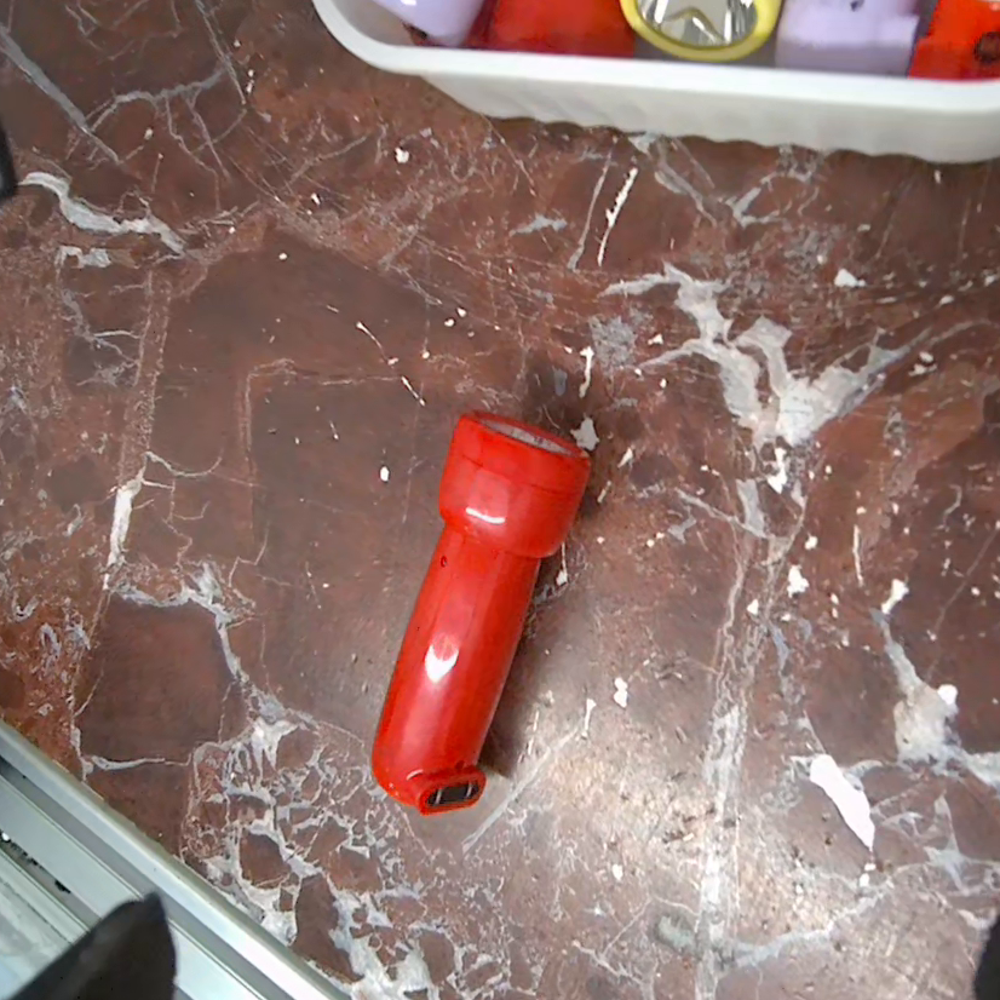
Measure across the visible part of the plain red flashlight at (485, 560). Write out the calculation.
Physical size ~ 12.0 cm
Opposite edges: (403, 803), (530, 428)
Size in the image = sqrt((530 - 403)**2 + (803 - 428)**2) = 396 px
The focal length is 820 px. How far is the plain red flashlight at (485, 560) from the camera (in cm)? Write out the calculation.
Depth = focal length * physical size / size in the image = 820 * 12.0 / 396 = 24.8 cm
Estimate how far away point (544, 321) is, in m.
0.289
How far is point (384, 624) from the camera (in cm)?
31.1
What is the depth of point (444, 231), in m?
0.306
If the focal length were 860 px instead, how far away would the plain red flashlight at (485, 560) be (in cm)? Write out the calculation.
Depth = focal length * physical size / size in the image = 860 * 12.0 / 396 = 26.1 cm
